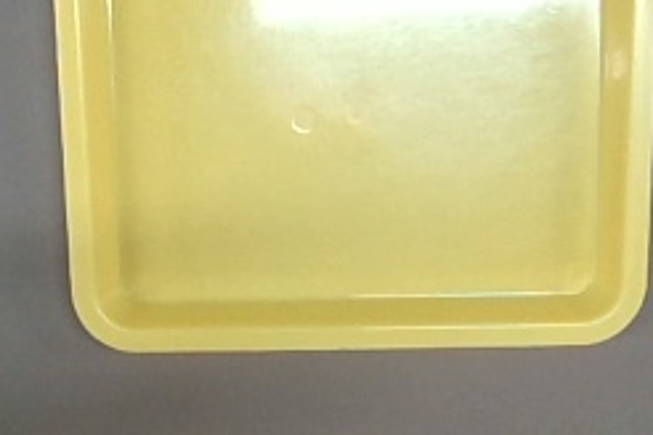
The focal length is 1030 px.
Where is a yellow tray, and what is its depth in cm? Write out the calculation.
Pixel: (359, 94)
Edge pixels: (62, 117), (651, 106)
Apparent size = √((651 − 62)² + (117 − 106)²) = 589 px
Actual size ≈ 32.9 cm
Depth = focal length × actual size / apparent size = 1030 × 32.9 / 589 = 57.5 cm
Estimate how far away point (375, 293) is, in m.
0.618
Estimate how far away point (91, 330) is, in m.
0.597
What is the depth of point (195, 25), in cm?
59.1
